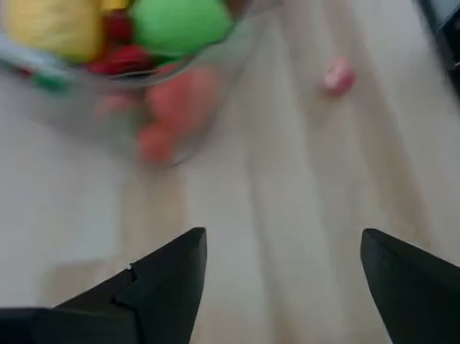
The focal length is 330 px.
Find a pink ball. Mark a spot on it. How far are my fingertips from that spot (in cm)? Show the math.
Where the fingertips would meet: pixel (285, 242), depth: about 11.0 cm
Pink ball: pixel (339, 81), depth: about 25.0 cm
Ahead = object depth - fingertip depth = 25.0 - 11.0 = 14.0 cm
Right of the fingertips: about 5.4 cm
Down from the fingertips: about -9.9 cm
Straight-line distance = sqrt(ahead^2 + right^2 + down^2) = sqrt(14.0^2 + 5.4^2 + (-9.9)^2) = 18.0 cm
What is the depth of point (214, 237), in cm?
21.2
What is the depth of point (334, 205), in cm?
23.0
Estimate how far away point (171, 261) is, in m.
0.08
